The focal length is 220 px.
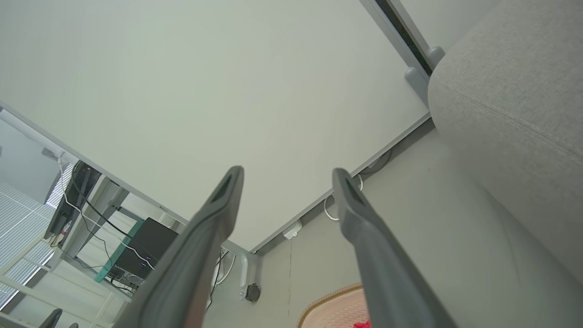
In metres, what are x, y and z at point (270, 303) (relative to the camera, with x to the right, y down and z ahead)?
(-0.075, 0.533, 0.830)

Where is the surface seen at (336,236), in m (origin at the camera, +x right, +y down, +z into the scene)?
(0.163, 0.264, 0.790)

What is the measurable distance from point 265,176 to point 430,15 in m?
0.692

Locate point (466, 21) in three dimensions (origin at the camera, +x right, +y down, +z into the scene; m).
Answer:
(0.483, -0.387, 0.585)

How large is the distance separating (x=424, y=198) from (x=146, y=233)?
2118 millimetres

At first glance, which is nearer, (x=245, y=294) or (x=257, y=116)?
(x=257, y=116)

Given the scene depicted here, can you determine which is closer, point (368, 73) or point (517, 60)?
point (517, 60)

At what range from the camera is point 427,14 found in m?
0.577

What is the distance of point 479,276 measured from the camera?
42.7 centimetres

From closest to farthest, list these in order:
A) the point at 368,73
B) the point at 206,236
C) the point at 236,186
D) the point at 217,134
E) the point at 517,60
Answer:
1. the point at 206,236
2. the point at 236,186
3. the point at 517,60
4. the point at 368,73
5. the point at 217,134

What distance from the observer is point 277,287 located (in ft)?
2.799

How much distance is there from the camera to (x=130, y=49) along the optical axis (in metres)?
0.600

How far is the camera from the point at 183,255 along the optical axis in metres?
0.063

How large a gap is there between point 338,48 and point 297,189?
0.496m

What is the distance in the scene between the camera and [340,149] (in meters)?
0.772

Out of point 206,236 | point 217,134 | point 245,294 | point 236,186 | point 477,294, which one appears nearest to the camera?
point 206,236

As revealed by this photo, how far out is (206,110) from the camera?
27.34 inches

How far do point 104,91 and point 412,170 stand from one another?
3.257 feet

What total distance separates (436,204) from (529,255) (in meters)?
0.217

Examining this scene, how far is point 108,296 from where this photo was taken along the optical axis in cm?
230.3

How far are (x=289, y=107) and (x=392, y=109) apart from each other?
1.070ft

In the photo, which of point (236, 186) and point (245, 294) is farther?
point (245, 294)

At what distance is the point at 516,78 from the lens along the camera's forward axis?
0.766 feet
